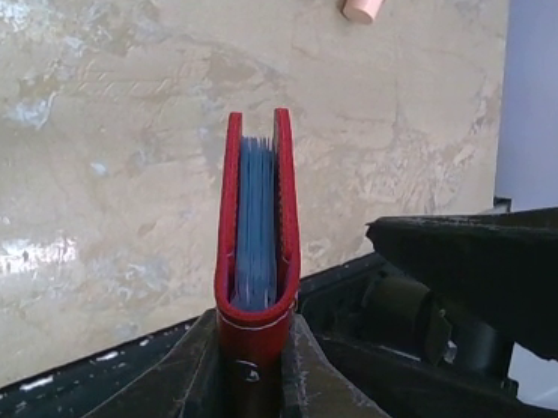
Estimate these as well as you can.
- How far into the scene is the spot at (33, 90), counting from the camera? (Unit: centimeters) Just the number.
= 29.5
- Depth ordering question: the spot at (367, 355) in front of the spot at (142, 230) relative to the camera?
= Yes.
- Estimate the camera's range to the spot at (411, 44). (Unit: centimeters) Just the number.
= 53.2
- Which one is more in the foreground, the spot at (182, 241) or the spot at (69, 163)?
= spot at (69, 163)
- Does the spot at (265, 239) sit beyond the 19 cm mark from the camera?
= No.
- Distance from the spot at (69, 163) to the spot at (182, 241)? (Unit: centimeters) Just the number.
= 9.2
